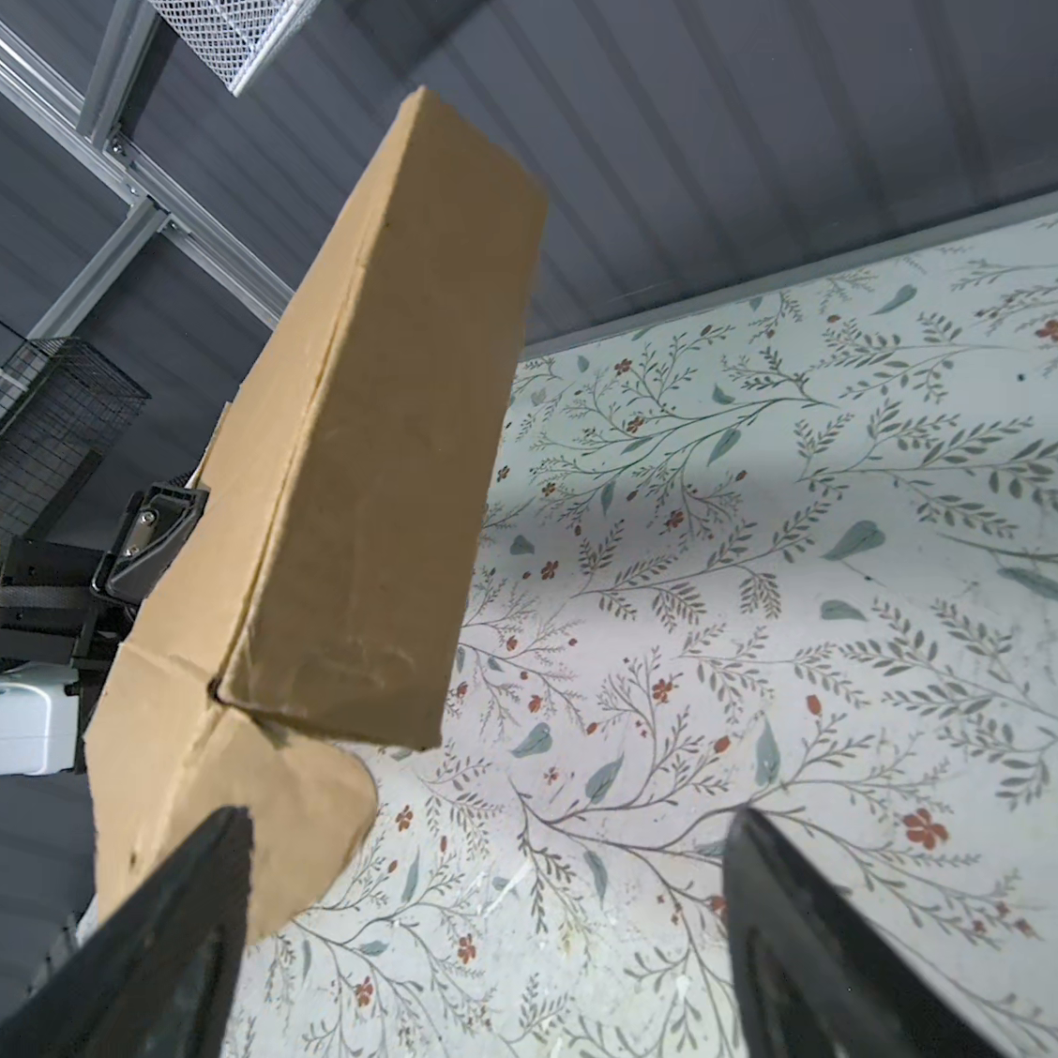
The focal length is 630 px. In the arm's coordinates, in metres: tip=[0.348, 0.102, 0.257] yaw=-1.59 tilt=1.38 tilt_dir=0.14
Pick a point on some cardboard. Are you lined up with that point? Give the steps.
Cardboard: at (303, 610)
Going straight down, the gripper lands: below the image
Offset right in the image ≈ -0.035 m
Offset up in the image ≈ 0.047 m
Image right, in the arm's axes = (cos(yaw), sin(yaw)) = (cos(-1.59), sin(-1.59)) = (-0.019, -1.000)
Image up, in the arm's axes = (-sin(yaw), cos(yaw)) = (1.000, -0.019)
Move = offset right * image right + offset up * image up = -0.035 * (-0.019, -1.000) + 0.047 * (1.000, -0.019) = (0.048, 0.034) m
Target = tip + move = (0.348, 0.102) + (0.048, 0.034) = (0.396, 0.136) m
Distance to move = sqrt(0.048^2 + 0.034^2) = 0.059 m
Lined up (within 0.02 m)? 0.059 >= 0.02, so no
